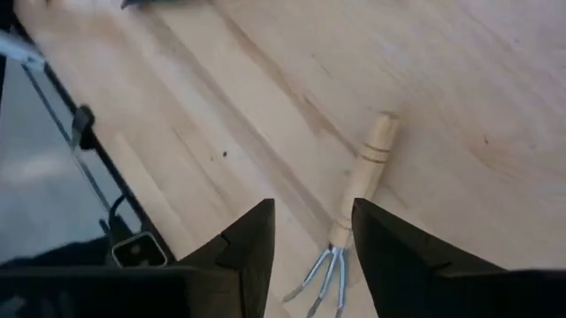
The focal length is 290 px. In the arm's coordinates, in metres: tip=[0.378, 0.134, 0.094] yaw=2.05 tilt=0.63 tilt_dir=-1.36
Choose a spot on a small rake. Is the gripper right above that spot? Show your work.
Small rake: pixel (364, 168)
Going straight down, the gripper lands at: (380, 167)
Error right in the image ≈ -0.009 m
Error up in the image ≈ -0.001 m
Image right, in the arm's axes = (cos(yaw), sin(yaw)) = (cos(2.05), sin(2.05)) = (-0.461, 0.887)
Image up, in the arm's axes = (-sin(yaw), cos(yaw)) = (-0.887, -0.461)
Move = error right × image right + error up × image up = -0.009 × (-0.461, 0.887) + (-0.001) × (-0.887, -0.461) = (0.005, -0.008) m
New position = tip + move = (0.378, 0.134) + (0.005, -0.008) = (0.383, 0.126) m
Length of the move = √(0.005² + (-0.008)²) = 0.009 m
Lined up (within 0.02 m)? 0.009 < 0.02, so yes
